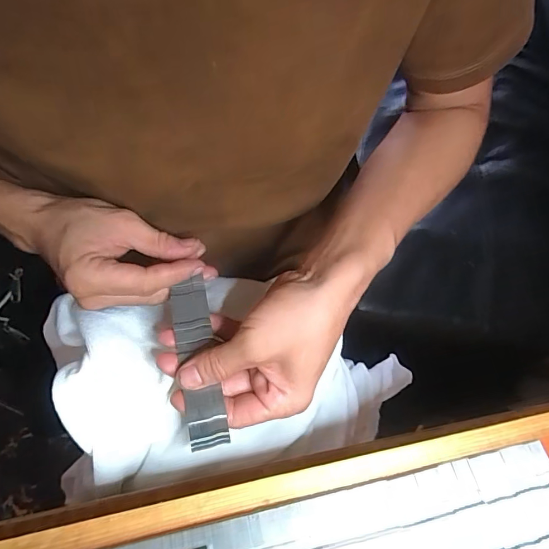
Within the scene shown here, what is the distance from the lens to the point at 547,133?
944 millimetres

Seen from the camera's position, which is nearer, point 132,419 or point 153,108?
point 153,108

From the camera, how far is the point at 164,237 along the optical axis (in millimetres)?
328

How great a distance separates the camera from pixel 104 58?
0.221m

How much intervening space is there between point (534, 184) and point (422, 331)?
1.529 feet

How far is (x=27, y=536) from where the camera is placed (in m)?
0.216

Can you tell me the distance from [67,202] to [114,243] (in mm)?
50

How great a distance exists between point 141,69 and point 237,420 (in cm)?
22.6

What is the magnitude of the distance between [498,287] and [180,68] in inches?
26.51

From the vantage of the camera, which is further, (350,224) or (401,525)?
(350,224)

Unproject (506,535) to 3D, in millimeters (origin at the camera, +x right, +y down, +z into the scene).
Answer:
(138, 155, 245)

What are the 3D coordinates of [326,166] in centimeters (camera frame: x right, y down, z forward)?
(4.2, -8.8, 33.6)

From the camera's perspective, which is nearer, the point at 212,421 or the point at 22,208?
the point at 212,421

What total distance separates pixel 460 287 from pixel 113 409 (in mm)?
629

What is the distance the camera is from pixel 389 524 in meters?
0.248

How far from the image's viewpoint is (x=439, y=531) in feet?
0.809

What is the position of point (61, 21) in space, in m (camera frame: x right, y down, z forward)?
(-0.105, -0.124, 0.203)

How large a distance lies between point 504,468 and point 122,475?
25.7cm

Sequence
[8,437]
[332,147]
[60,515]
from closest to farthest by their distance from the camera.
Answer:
1. [60,515]
2. [332,147]
3. [8,437]

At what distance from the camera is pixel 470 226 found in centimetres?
77.4

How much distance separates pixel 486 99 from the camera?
0.356 meters

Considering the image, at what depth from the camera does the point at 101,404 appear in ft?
0.937

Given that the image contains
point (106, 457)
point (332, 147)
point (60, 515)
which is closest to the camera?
point (60, 515)
